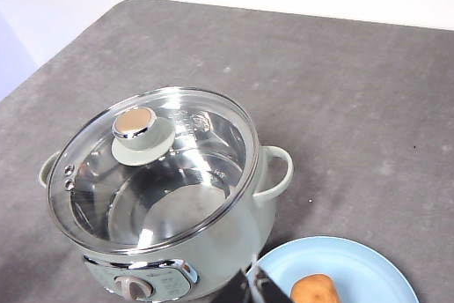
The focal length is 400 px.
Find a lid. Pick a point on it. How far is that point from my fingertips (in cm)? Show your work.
Where the fingertips would meet: at (251, 277), depth ~ 13.4 cm
Lid: at (113, 200), depth ~ 51.0 cm
Ahead = object depth - fingertip depth = 51.0 - 13.4 = 37.6 cm
Right of the fingertips ~ -17.8 cm
Down from the fingertips ~ -2.7 cm
Straight-line distance = sqrt(ahead**2 + right**2 + down**2) = sqrt(37.6**2 + (-17.8)**2 + (-2.7)**2) = 41.7 cm
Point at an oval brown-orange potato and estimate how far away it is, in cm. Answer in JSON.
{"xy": [313, 292], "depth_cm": 40.2}
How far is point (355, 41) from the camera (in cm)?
72.5
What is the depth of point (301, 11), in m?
0.820
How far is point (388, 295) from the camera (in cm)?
43.3
